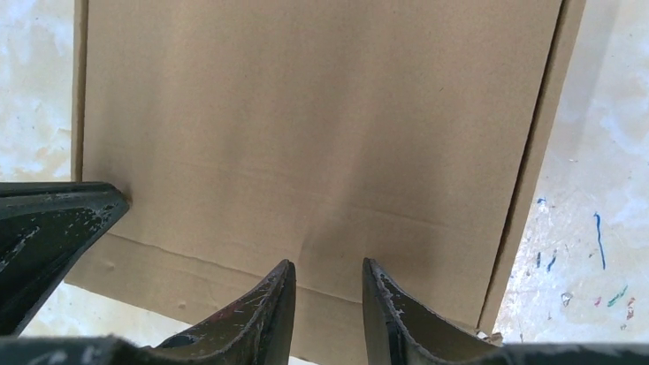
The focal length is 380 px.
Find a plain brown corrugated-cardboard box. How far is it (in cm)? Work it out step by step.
Location: (316, 133)
Opposite edges: (118, 187), (533, 187)
Size in pixels = 533 - 118 = 415 px
Physical size ≈ 17.5 cm
Depth = focal length * physical size / size in pixels = 380 * 17.5 / 415 = 16.0 cm
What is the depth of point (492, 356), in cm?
3.7
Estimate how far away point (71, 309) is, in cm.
23.7
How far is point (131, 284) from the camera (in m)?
0.18
